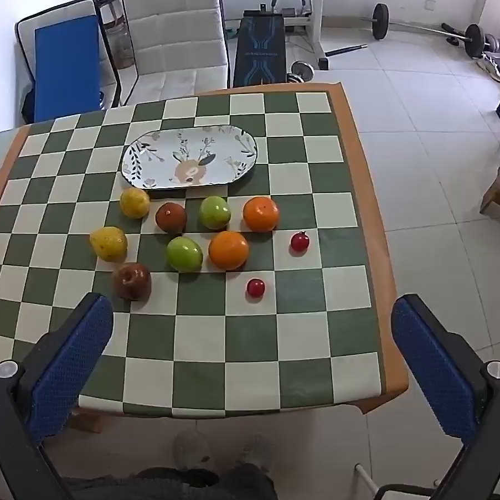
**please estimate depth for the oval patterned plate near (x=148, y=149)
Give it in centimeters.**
Maybe 71.1cm.

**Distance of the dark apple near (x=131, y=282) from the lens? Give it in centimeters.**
It's about 49.8cm away.

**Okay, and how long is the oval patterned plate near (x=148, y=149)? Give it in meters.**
Somewhere around 0.285m.

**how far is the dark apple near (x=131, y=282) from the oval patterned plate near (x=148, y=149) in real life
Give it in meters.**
Close to 0.319m.

